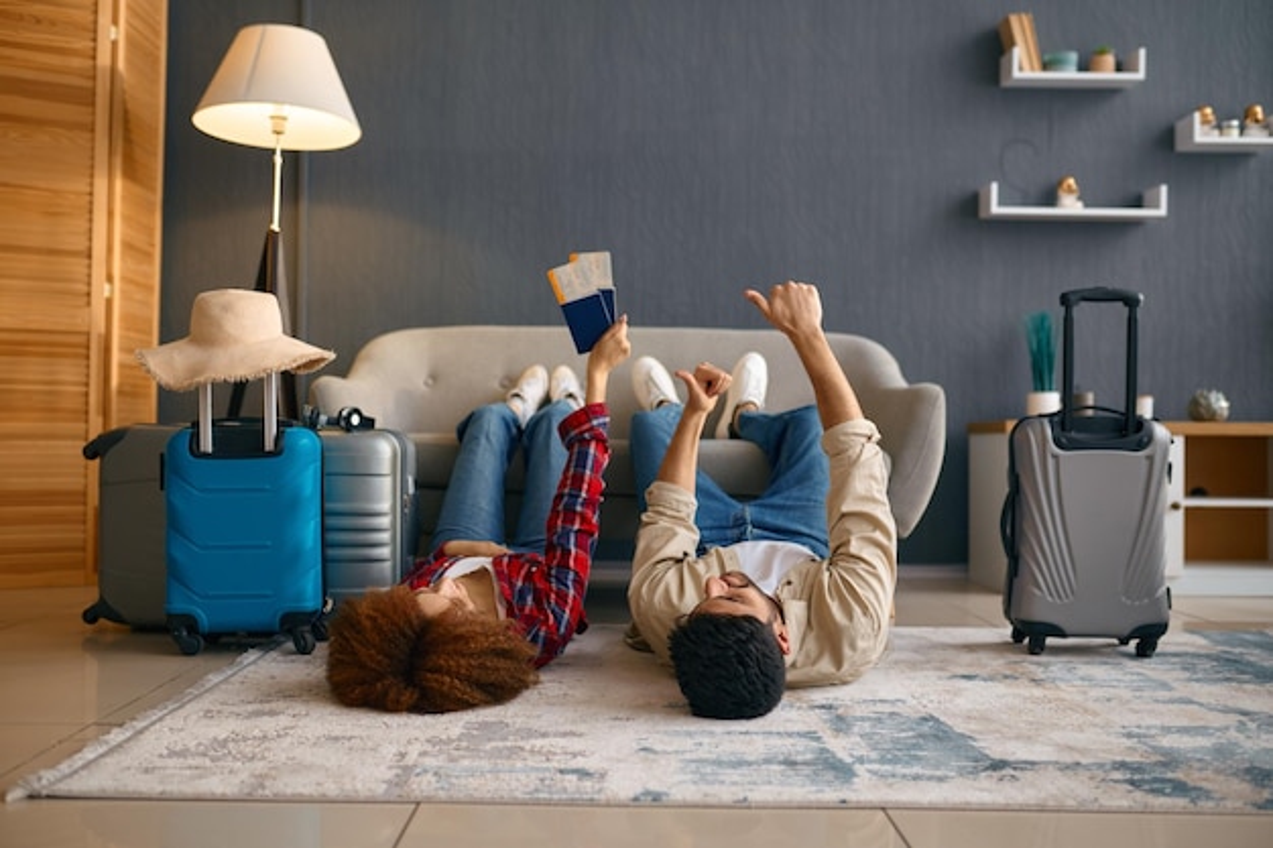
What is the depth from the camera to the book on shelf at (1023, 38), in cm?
408.6
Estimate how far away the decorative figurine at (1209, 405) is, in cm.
386.5
